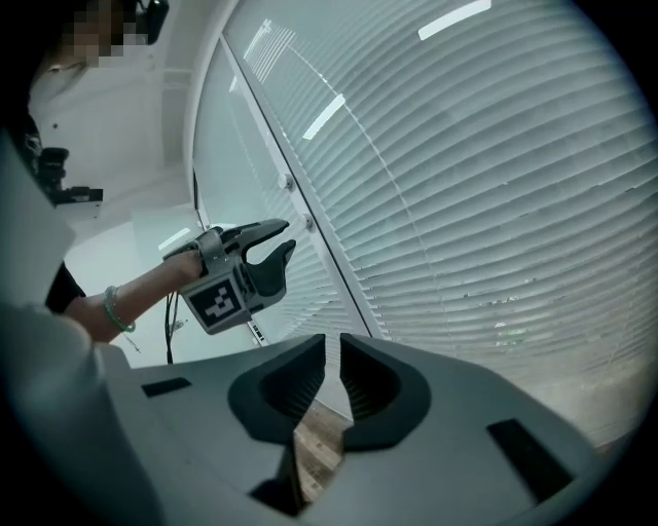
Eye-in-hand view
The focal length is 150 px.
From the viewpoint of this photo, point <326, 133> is 9.6 inches away.
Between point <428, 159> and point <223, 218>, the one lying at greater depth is point <223, 218>.
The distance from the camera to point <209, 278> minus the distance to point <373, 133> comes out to -2.4 inches.
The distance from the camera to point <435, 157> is 6.2 inches.
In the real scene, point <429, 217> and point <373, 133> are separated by 6.1 inches, point to point.
